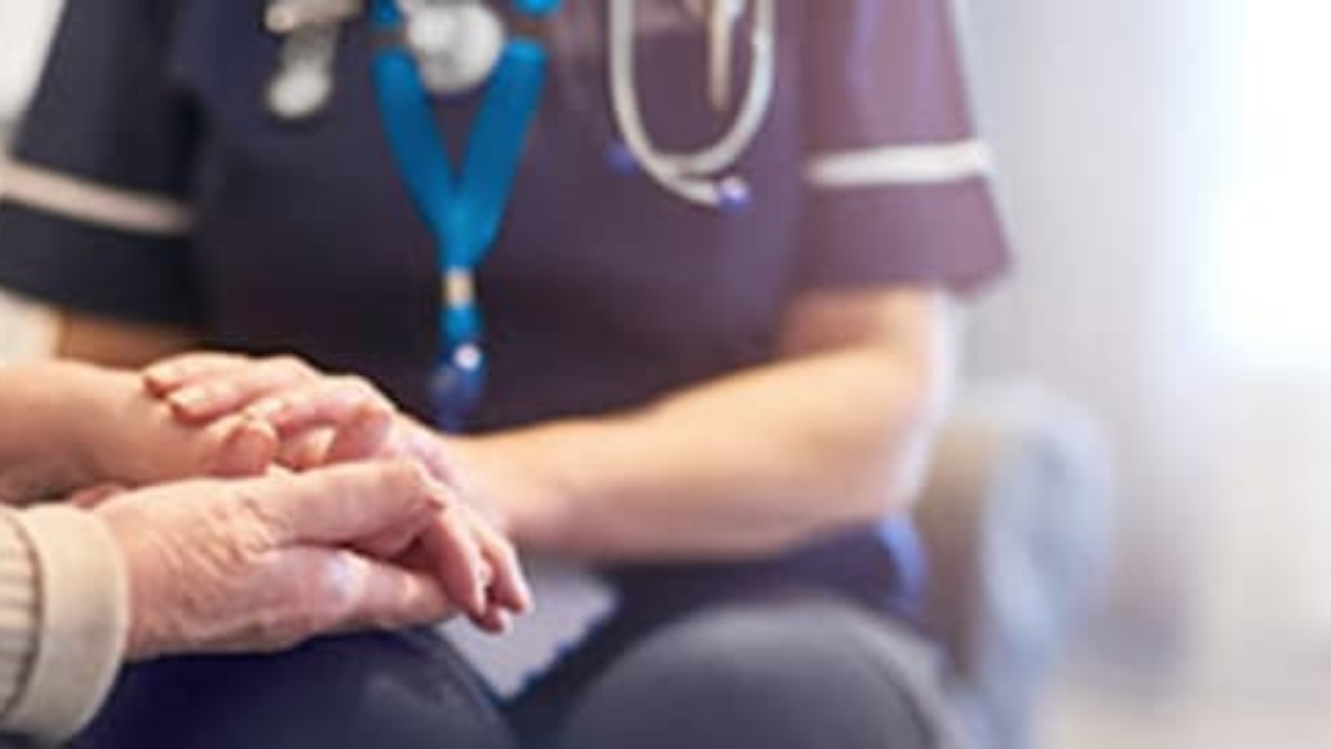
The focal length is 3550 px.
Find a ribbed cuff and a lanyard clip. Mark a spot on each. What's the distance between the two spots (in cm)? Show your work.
Ribbed cuff: at (70, 623), depth ~ 131.6 cm
Lanyard clip: at (459, 355), depth ~ 174.2 cm
Gap across the image ~ 17.5 cm
Depth gap = 174.2 - 131.6 = 42.6 cm
Total distance = sqrt(gap across the image**2 + depth gap**2) = sqrt(17.5**2 + 42.6**2) = 46.1 cm
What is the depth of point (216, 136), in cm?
179.3
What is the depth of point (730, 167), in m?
1.765
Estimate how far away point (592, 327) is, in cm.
177.0
